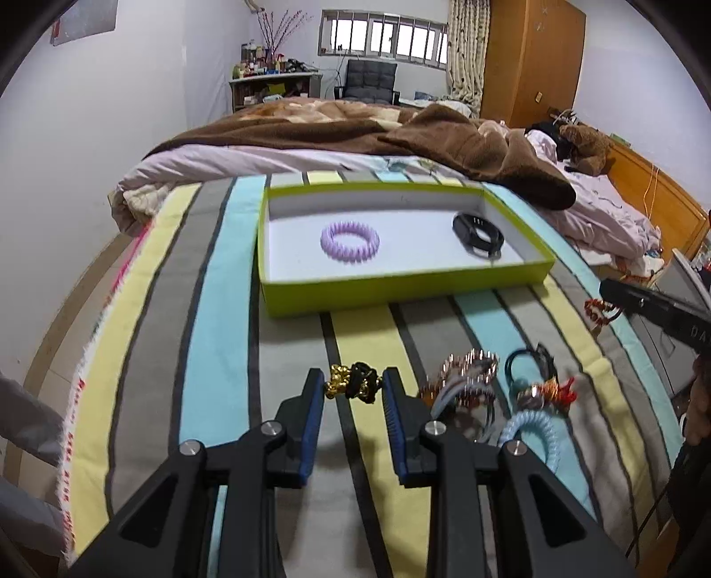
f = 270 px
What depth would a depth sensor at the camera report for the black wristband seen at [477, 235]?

250 millimetres

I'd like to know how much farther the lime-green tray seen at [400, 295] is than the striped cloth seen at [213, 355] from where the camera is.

37 millimetres

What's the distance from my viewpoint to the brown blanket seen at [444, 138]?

618 millimetres

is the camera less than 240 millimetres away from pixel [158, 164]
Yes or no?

no

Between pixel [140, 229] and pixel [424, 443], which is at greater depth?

pixel [140, 229]

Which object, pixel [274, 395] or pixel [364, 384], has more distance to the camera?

pixel [274, 395]

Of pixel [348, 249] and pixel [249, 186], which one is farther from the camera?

pixel [249, 186]

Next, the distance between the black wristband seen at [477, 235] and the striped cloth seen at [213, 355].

258 millimetres

